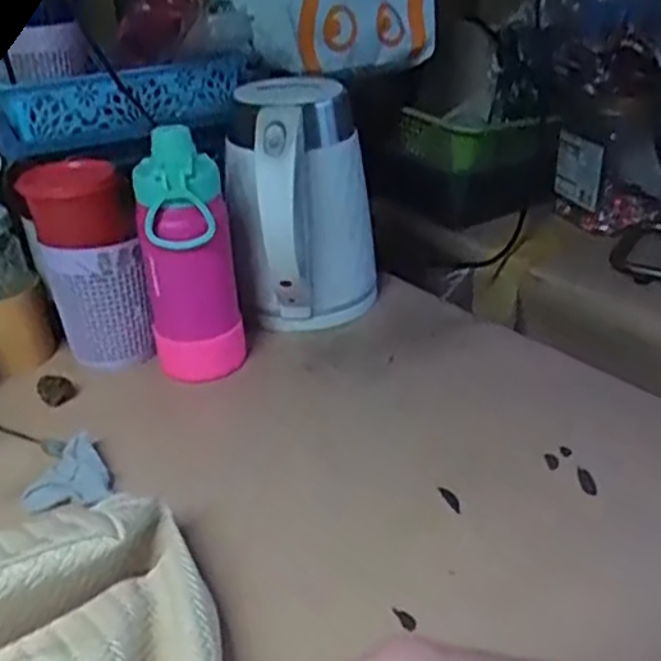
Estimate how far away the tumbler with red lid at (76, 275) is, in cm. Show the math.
Opposite edges: (62, 160), (127, 366)
Real span ≈ 18.7 cm
Span in the image = √((127 - 62)² + (366 - 160)²) = 216 px
Focal length ≈ 780 px
Distance from the camera = focal length · real span / span in the image = 780 · 18.7 / 216 = 67.5 cm
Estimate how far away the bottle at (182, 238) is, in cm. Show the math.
Opposite edges: (169, 124), (207, 381)
Real span ≈ 21.6 cm
Span in the image = √((207 - 169)² + (381 - 124)²) = 260 px
Distance from the camera = focal length · real span / span in the image = 780 · 21.6 / 260 = 64.8 cm
